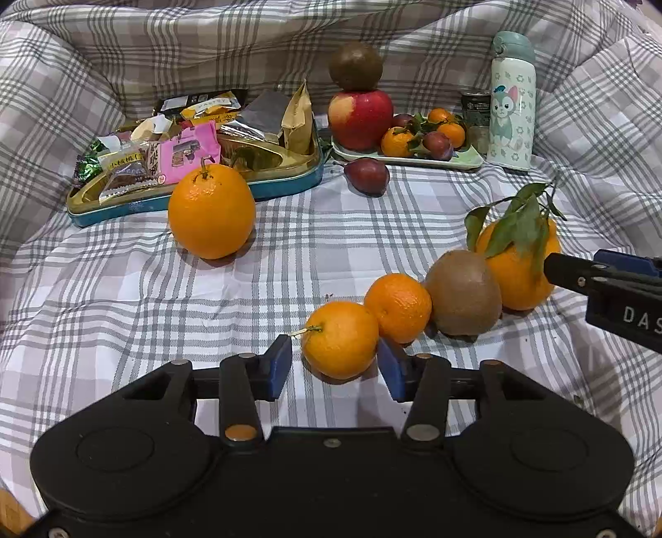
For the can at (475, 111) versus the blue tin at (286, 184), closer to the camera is the blue tin.
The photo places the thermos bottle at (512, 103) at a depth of 30 centimeters.
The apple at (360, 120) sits 30 centimeters from the camera.
